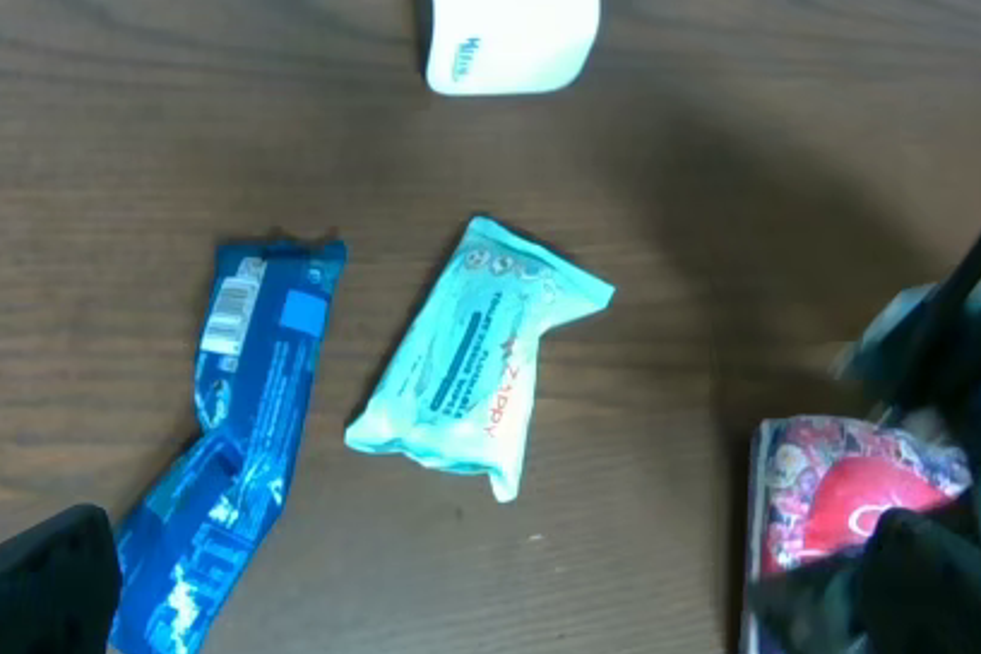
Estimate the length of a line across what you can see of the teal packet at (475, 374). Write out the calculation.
Physical span ≈ 12.4 cm
Edge pixels: (429, 467), (539, 246)
Apparent span = √((539 − 429)² + (467 − 246)²) = 247 px
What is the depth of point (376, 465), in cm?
36.2
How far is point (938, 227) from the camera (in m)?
0.487
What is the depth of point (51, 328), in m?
0.348
